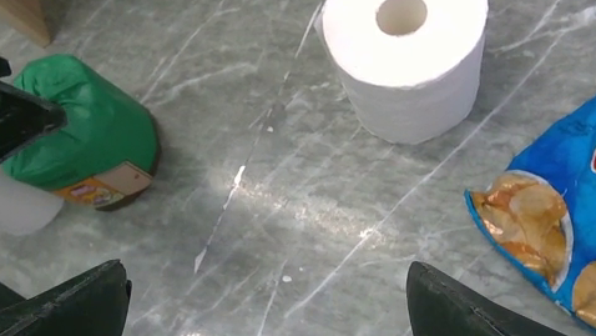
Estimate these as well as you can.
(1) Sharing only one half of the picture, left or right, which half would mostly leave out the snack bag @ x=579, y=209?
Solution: Left
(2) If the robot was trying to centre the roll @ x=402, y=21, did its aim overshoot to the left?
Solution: Yes
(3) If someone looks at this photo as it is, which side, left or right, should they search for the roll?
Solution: Right
